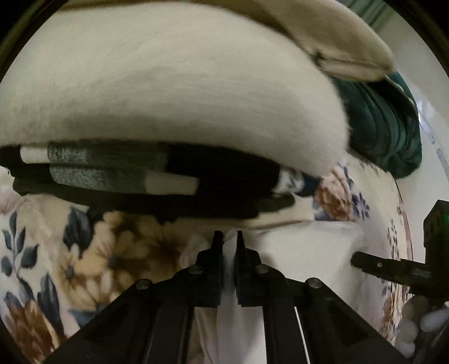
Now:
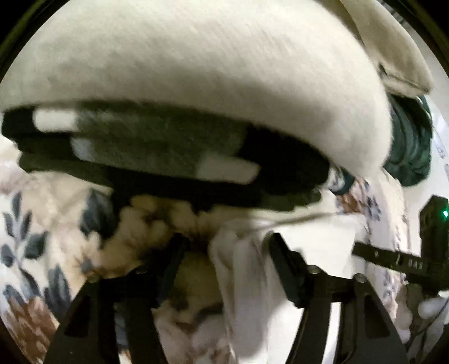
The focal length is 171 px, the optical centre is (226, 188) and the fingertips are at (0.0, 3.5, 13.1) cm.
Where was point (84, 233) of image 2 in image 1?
[66, 244]
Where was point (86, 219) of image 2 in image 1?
[68, 233]
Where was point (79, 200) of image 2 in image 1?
[62, 217]
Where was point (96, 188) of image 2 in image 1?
[75, 206]
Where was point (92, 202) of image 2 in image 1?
[72, 218]
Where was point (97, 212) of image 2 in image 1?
[76, 227]
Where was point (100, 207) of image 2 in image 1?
[78, 222]
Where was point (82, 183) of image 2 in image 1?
[64, 203]
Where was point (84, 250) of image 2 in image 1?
[67, 259]
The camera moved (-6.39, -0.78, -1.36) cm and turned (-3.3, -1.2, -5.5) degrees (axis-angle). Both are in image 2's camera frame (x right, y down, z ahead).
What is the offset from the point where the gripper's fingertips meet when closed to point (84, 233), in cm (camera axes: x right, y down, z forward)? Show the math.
Same point in image 1: (66, 244)
Lens distortion: too large to triangulate
Estimated depth ≈ 12.4 cm
Right of the camera ≈ -14.3 cm
Down from the camera ≈ 4.4 cm
From the fingertips = (right, down, depth) - fingertips = (-14.3, 4.4, 12.4) - (0.0, 3.5, 13.1) = (-14.3, 0.9, -0.7) cm
Between the fingers? no
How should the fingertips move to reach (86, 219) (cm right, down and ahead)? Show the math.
Same point in image 1: (68, 233)
Lens distortion: too large to triangulate
Estimated depth ≈ 13.0 cm
Right of the camera ≈ -14.3 cm
Down from the camera ≈ 3.1 cm
From the fingertips = (right, down, depth) - fingertips = (-14.3, 3.1, 13.0) - (0.0, 3.5, 13.1) = (-14.3, -0.4, -0.1) cm
Between the fingers? no
